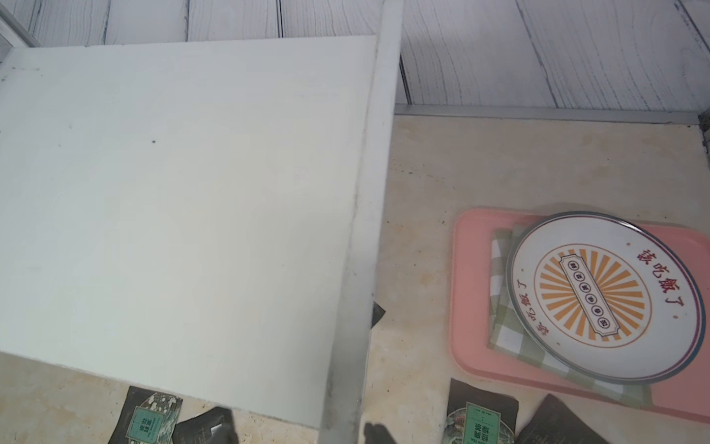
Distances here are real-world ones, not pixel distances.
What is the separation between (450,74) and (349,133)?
1.504 ft

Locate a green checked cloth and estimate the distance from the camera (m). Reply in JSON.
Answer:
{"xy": [501, 333], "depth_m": 0.434}

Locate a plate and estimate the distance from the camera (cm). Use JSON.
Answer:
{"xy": [603, 297], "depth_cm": 45.3}

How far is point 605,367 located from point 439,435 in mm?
197

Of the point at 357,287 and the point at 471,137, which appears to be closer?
the point at 357,287

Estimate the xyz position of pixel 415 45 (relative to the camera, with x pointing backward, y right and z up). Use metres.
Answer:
(-0.537, 0.084, 0.245)

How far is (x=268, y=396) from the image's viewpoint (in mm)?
122

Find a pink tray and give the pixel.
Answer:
(705,390)

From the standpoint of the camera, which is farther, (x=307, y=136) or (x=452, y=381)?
(x=452, y=381)

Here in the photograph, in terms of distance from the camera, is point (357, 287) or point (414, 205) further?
point (414, 205)

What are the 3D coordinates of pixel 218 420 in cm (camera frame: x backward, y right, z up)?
(-40.3, -18.2, -24.7)

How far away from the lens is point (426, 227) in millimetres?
516

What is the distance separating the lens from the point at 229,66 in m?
0.201

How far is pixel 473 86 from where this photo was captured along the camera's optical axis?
0.589 m

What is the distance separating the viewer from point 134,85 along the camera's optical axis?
199mm

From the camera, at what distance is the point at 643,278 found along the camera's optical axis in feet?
1.517

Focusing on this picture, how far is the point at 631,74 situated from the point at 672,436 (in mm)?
441

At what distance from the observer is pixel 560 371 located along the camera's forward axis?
1.356 feet

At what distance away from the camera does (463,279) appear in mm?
478

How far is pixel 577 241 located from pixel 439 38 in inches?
12.74
